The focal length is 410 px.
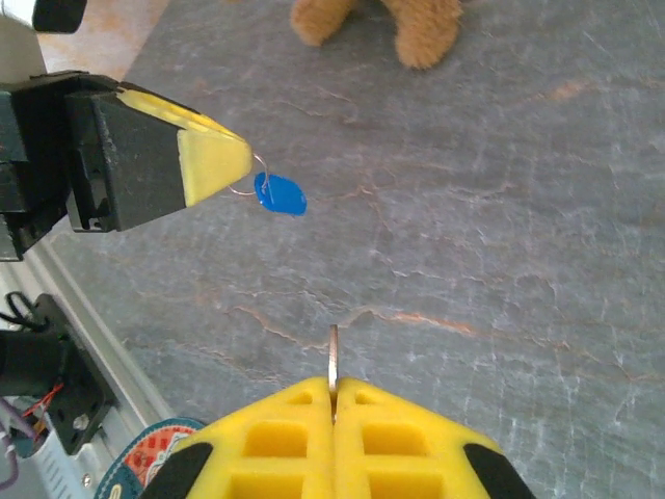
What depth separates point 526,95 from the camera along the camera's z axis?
0.902ft

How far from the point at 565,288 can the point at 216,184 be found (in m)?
0.199

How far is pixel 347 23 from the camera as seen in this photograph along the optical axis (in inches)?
14.85

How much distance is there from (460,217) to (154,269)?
303 millimetres

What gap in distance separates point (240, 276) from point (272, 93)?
0.184 meters

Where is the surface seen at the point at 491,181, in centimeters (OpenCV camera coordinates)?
(10.3, -4.3, 26.9)

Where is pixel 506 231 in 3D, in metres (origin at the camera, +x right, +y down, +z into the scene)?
(0.107, -0.009, 0.255)

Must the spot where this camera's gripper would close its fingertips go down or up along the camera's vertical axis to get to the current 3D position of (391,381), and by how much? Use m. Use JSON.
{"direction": "down", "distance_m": 0.052}

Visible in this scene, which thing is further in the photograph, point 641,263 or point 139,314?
point 139,314

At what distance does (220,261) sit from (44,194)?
0.207 meters

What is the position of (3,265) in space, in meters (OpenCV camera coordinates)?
(-0.470, 0.027, 0.567)

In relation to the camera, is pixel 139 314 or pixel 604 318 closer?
pixel 604 318

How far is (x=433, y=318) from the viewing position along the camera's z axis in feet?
0.857

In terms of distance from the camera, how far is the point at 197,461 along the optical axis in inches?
2.37

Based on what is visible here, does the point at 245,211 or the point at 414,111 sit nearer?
the point at 414,111

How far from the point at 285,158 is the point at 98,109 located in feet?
0.689

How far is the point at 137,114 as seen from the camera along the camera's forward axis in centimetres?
16.6

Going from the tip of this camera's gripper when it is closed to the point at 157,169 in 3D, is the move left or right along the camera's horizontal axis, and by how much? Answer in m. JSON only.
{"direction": "left", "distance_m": 0.079}

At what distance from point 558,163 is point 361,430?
0.792 ft

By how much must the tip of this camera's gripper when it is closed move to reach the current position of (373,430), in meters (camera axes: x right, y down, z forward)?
(0.006, -0.002, -0.022)

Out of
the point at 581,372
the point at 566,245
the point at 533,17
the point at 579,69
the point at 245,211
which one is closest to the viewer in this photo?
the point at 581,372

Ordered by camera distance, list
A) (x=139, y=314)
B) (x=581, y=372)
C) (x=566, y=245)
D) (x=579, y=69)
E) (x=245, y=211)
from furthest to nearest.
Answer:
(x=139, y=314) → (x=245, y=211) → (x=579, y=69) → (x=566, y=245) → (x=581, y=372)

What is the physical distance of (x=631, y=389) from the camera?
0.204m

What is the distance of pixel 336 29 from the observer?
0.373 m

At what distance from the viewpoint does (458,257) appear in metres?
0.265

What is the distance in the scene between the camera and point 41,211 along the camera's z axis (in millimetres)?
172

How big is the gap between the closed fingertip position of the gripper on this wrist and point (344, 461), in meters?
0.033
